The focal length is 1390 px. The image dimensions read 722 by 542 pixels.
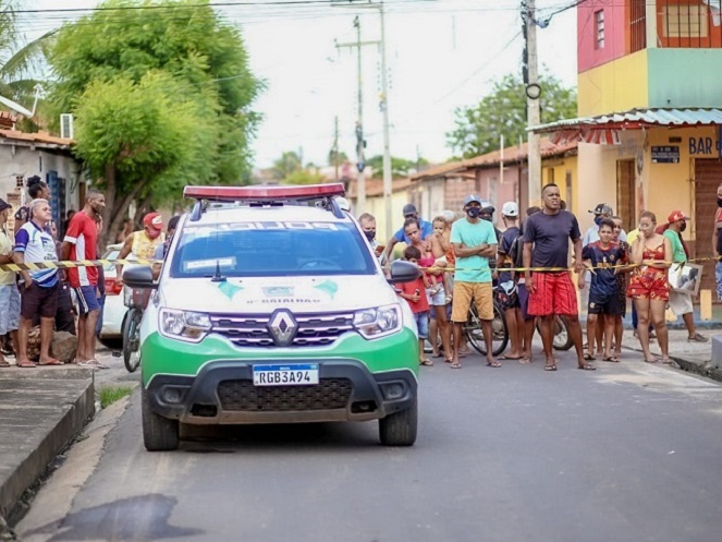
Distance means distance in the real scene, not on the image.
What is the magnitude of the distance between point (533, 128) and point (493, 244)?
35.8 feet

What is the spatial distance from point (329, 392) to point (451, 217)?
9.22m

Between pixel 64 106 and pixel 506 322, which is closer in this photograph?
pixel 506 322

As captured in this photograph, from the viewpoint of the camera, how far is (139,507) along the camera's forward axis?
26.8 feet

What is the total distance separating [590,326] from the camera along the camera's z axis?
663 inches

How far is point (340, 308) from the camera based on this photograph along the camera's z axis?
9835mm

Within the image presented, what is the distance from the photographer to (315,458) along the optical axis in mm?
9796

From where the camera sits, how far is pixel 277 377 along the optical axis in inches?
376

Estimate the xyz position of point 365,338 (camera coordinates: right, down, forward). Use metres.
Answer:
(0.03, 0.48, 9.80)

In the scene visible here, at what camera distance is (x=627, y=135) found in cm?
2629

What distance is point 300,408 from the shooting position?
9.69m

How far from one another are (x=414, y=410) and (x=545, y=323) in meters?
6.27

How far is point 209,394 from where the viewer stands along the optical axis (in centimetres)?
960

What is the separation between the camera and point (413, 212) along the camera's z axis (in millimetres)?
18206

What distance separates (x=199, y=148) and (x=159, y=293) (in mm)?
26913

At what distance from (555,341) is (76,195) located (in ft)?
62.5

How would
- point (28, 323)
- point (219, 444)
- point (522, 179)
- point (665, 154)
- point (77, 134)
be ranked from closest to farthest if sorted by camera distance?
point (219, 444), point (28, 323), point (665, 154), point (77, 134), point (522, 179)

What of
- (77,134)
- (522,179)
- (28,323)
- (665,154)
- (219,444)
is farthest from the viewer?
(522,179)

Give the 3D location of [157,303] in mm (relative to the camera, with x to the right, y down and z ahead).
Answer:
(-1494, 240, 10189)

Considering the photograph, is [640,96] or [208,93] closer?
[640,96]

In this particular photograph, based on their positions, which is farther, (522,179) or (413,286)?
(522,179)

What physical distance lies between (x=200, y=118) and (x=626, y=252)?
75.9ft

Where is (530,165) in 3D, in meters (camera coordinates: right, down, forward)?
(3.47, -2.15, 28.36)
